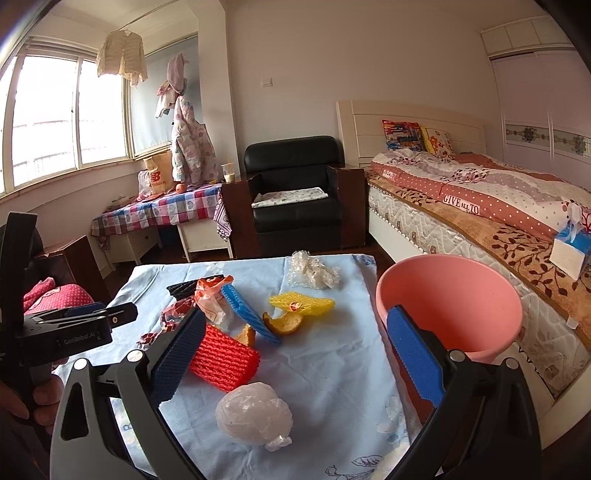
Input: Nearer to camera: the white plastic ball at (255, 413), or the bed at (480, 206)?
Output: white plastic ball
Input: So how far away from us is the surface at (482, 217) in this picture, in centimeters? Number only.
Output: 52.0
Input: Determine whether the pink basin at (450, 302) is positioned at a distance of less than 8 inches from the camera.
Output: no
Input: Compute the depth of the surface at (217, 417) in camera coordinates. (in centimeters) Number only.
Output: 13.7
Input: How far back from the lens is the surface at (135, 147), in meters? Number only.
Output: 1.900
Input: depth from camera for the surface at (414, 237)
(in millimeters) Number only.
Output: 883
